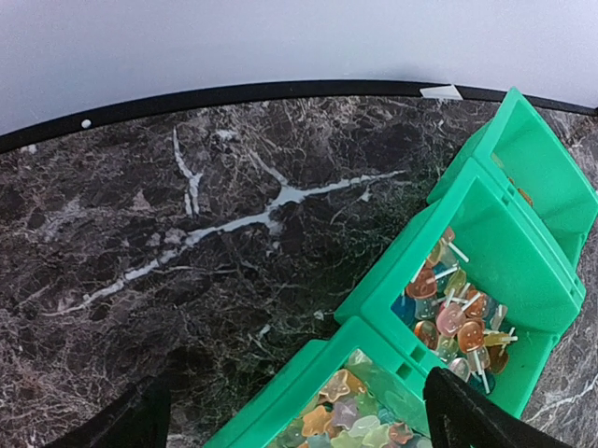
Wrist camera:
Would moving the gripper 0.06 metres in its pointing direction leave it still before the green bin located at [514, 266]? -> yes
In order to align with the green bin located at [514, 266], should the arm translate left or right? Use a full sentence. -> The lateral correction needed for the green bin located at [514, 266] is to the right.
